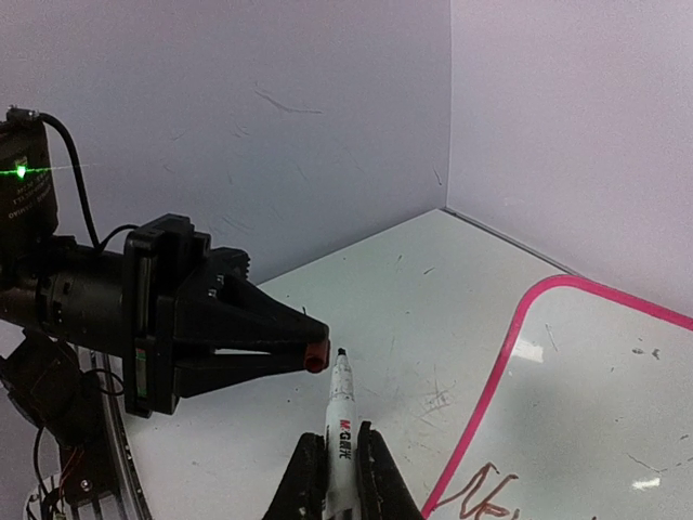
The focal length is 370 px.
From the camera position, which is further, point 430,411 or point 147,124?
point 147,124

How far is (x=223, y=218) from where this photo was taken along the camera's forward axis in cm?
55.6

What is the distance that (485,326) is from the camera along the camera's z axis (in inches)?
19.56

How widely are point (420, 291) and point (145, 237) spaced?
1.563ft

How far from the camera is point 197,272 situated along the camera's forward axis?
0.191m

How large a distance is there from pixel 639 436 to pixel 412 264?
516mm

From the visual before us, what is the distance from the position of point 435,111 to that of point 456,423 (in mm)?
599

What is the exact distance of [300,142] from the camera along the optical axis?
57.6 centimetres

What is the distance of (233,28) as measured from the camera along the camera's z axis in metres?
0.434

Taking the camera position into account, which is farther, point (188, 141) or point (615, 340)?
point (188, 141)

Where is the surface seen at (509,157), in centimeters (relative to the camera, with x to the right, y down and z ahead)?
(33.2, -20.5, 65.7)

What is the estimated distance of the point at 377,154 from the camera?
0.675 m

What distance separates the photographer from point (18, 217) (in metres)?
0.125

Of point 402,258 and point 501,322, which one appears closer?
point 501,322

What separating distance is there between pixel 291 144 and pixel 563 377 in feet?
1.694

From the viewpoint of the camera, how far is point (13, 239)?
129mm

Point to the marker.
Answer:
(341, 408)

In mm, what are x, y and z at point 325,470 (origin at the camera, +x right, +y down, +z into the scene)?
(-3, 50, 81)
